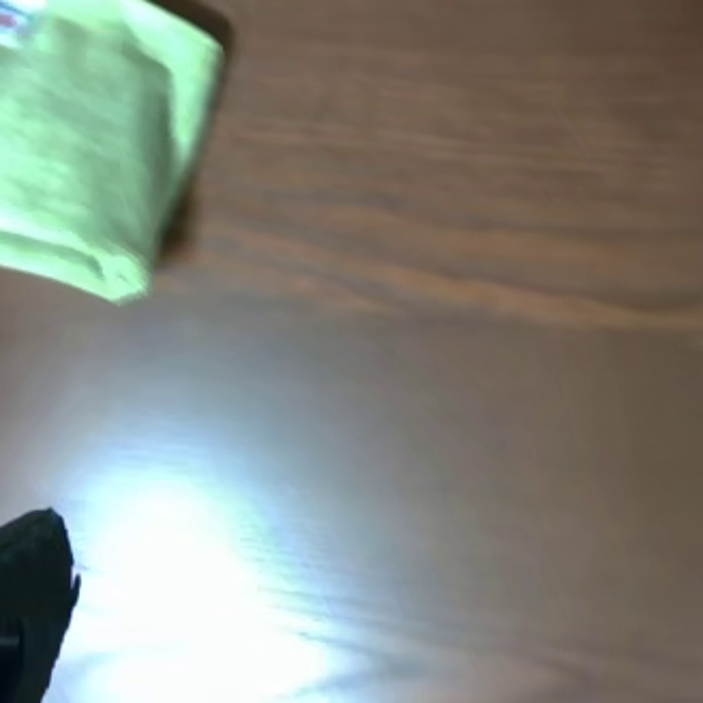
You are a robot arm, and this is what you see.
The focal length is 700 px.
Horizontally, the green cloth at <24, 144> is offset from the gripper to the left.
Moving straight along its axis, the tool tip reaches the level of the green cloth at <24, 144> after 23.0 centimeters.
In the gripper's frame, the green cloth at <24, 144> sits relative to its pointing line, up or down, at 1.4 centimeters up.
